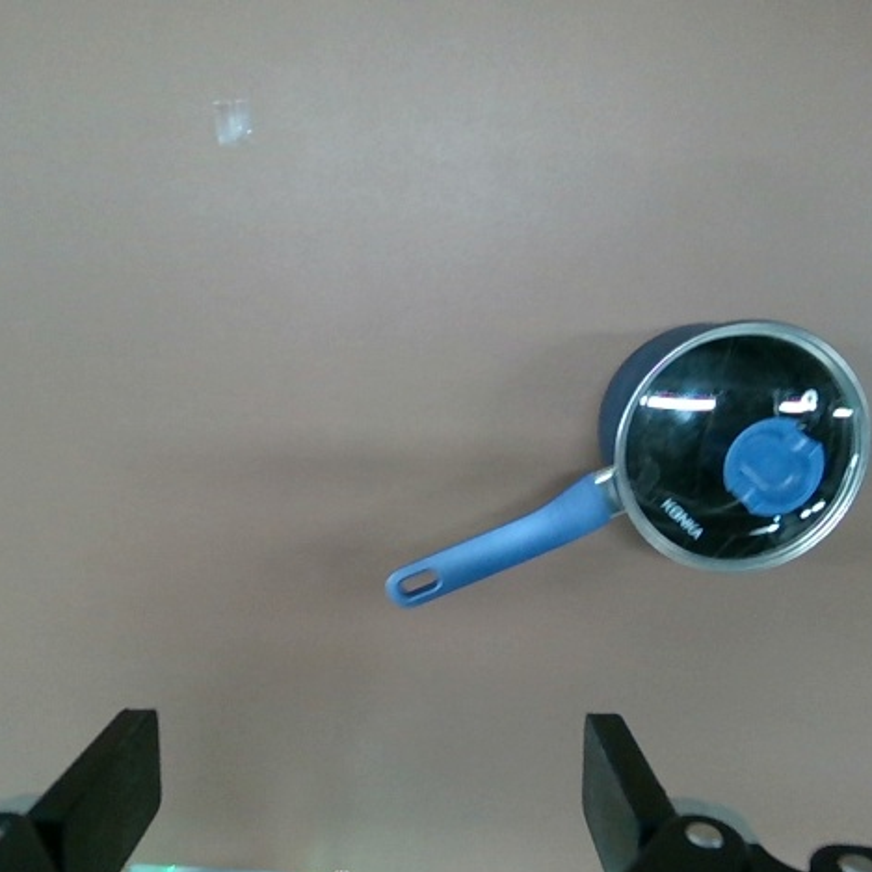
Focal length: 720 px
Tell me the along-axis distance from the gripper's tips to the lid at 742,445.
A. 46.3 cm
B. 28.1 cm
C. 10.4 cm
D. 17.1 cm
B
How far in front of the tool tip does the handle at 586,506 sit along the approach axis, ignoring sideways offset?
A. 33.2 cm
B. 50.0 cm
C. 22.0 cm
A
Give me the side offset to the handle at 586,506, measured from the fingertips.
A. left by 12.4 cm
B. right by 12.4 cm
B
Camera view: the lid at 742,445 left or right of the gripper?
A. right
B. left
A
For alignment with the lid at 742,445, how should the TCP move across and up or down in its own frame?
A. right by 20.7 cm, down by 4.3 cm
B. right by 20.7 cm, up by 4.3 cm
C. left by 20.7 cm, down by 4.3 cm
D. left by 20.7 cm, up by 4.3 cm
B
